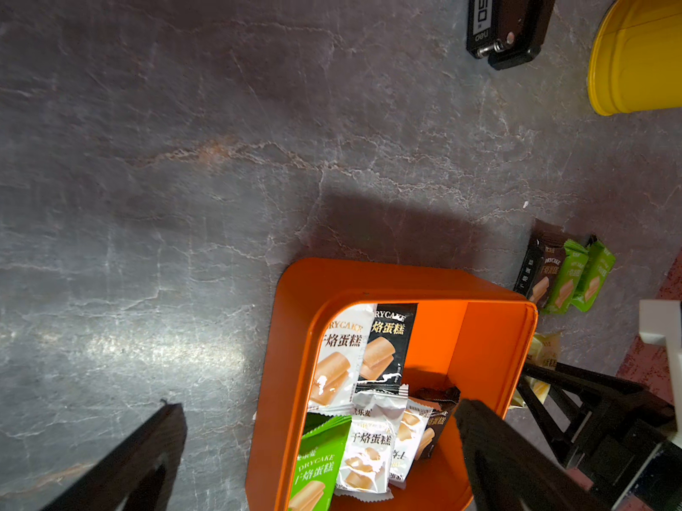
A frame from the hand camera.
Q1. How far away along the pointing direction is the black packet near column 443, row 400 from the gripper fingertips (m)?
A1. Roughly 0.109 m

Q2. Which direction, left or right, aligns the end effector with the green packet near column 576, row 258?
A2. Right

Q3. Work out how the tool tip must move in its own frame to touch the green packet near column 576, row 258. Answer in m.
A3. 0.271 m to the right; 0.054 m down; 0.208 m forward

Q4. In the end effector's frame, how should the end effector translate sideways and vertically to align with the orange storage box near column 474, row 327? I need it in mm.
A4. 137 mm to the right; 84 mm down

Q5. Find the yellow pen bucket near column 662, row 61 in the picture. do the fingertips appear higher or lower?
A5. Lower

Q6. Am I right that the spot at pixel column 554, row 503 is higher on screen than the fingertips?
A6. No

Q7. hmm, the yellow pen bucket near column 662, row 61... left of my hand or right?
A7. Right

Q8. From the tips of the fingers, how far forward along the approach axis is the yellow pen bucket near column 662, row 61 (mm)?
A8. Roughly 190 mm

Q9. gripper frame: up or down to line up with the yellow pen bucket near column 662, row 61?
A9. Up

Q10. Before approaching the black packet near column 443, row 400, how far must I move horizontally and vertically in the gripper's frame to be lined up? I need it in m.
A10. 0.106 m to the right; 0.134 m down

